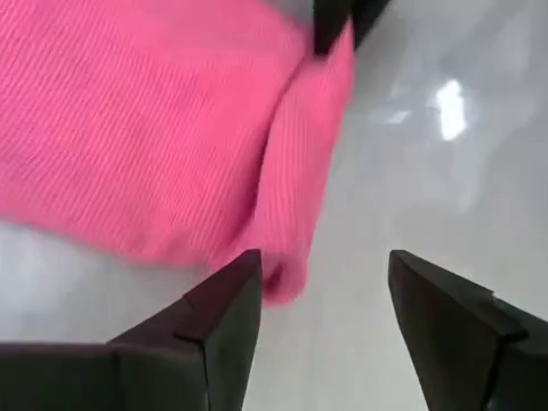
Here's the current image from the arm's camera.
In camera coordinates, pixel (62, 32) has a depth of 15 cm.
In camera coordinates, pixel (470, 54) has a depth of 26 cm.
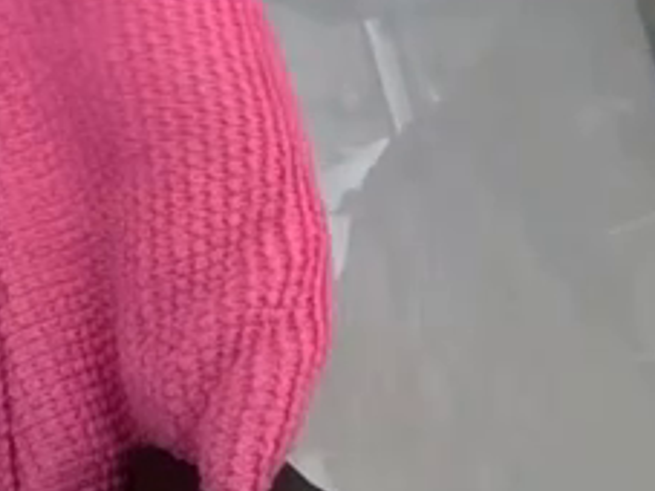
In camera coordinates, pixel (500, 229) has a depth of 21 cm.
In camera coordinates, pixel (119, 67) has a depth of 10 cm.
